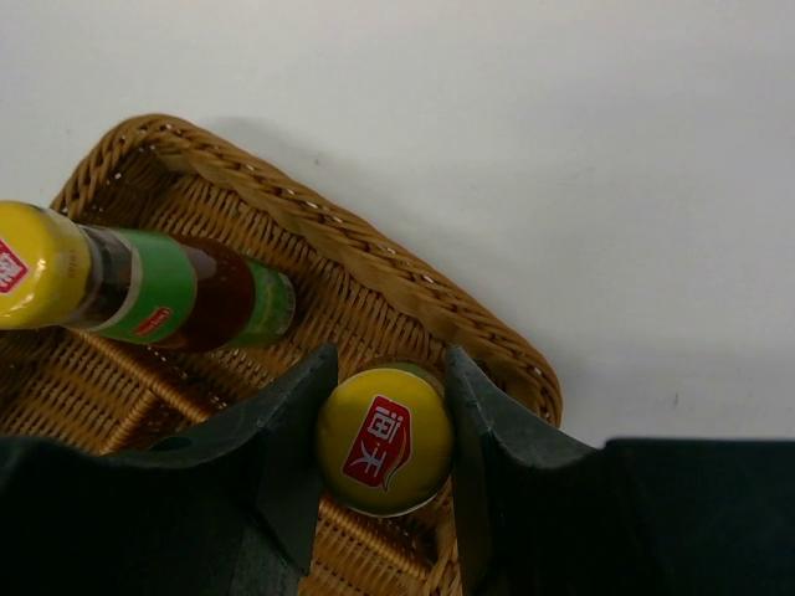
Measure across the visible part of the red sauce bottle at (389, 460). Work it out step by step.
Real span ≈ 3.3 cm
Endpoints: (366, 370), (403, 515)
Apparent span = √((403 - 366)² + (515 - 370)²) = 150 px
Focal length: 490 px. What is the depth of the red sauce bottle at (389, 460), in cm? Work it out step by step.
Depth = focal length · real span / apparent span = 490 · 3.3 / 150 = 10.8 cm
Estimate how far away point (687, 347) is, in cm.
30.9
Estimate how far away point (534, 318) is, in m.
0.312
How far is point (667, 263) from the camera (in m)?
0.315
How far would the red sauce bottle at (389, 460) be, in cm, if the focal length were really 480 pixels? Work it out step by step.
Depth = focal length · real span / apparent span = 480 · 3.3 / 150 = 10.6 cm
